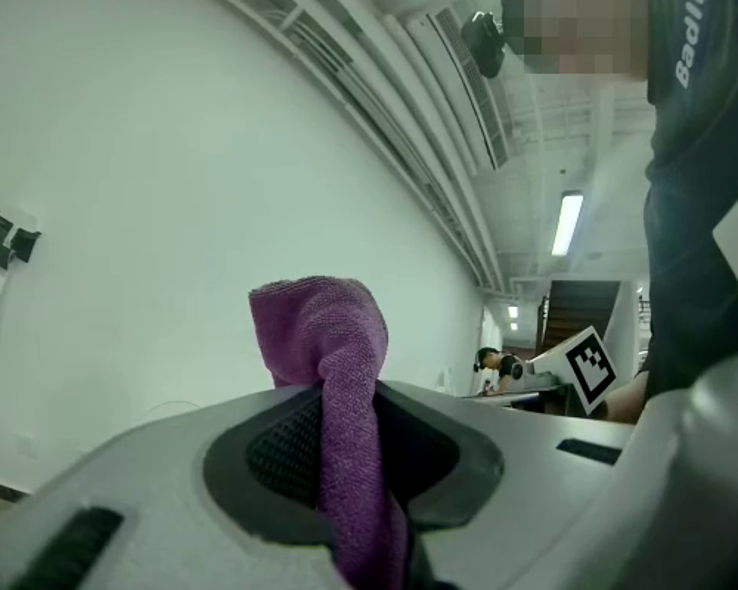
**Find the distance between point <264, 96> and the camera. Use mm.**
Point <264, 96> sits about 797mm away.

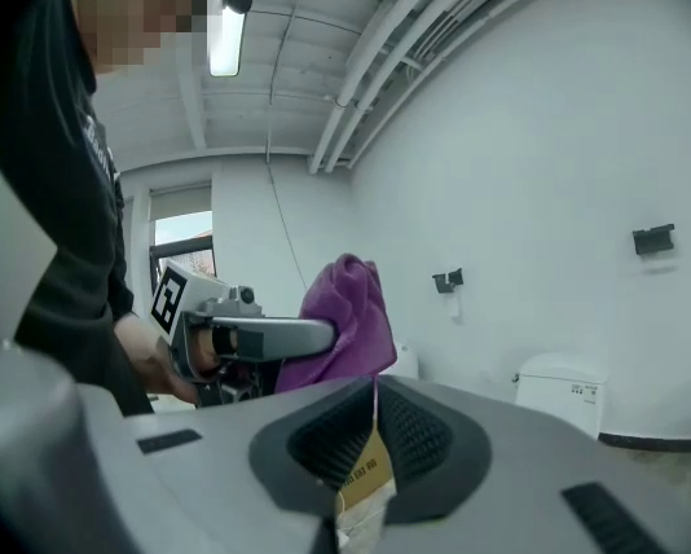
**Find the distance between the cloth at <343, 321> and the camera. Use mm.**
The cloth at <343, 321> sits about 140mm away.

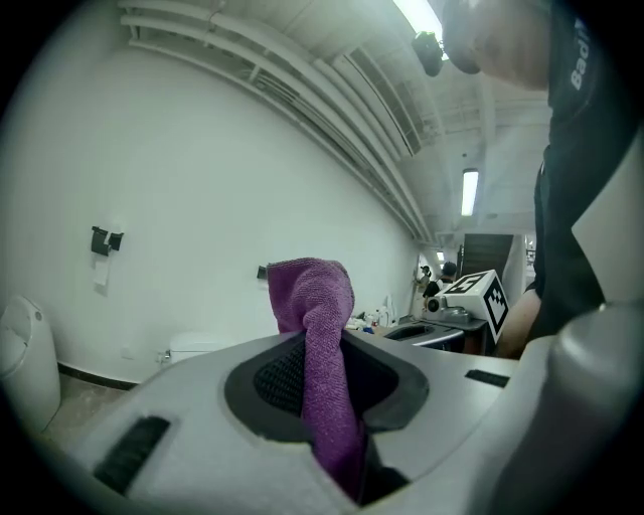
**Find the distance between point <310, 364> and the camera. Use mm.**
Point <310, 364> sits about 80mm away.

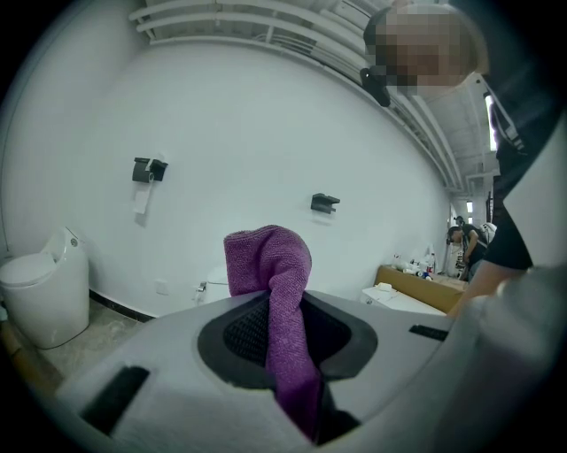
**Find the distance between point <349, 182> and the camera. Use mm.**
Point <349, 182> sits about 992mm away.

